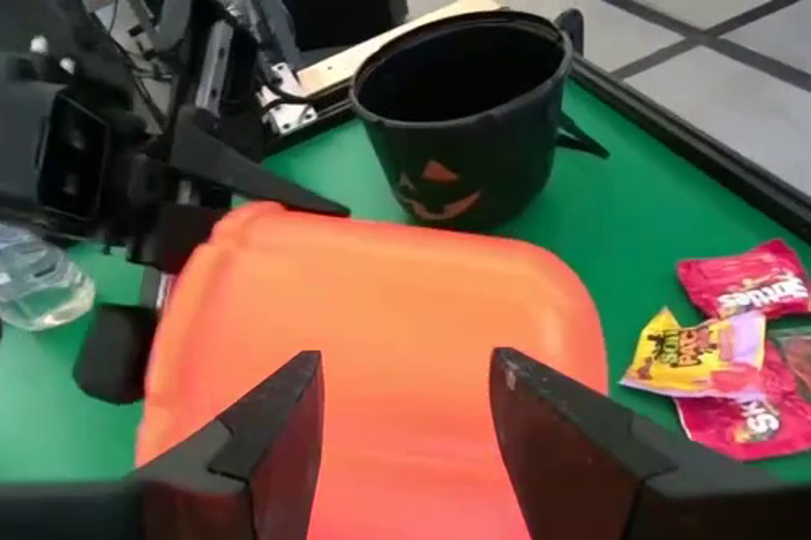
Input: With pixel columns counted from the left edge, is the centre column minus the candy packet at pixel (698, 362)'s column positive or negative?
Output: negative
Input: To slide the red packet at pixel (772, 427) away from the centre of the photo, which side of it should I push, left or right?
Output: left
